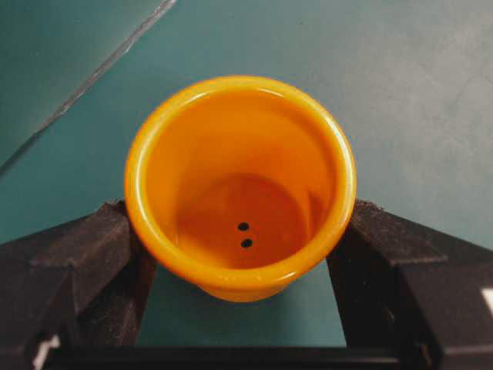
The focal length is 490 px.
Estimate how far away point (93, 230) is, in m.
0.104
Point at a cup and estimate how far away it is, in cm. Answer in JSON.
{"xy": [240, 173], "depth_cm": 16.0}
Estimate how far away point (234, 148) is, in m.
0.152
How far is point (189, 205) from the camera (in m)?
0.159
